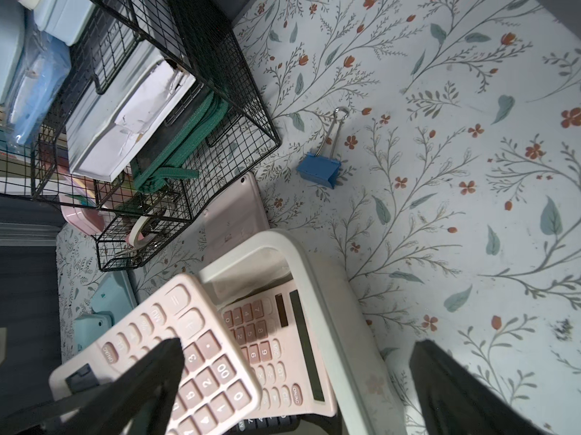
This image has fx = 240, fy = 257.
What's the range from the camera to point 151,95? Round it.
about 9 inches
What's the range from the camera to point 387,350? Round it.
about 10 inches
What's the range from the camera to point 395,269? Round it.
about 11 inches
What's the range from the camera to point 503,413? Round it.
about 2 inches
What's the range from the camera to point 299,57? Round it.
about 14 inches
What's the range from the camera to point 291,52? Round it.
about 15 inches
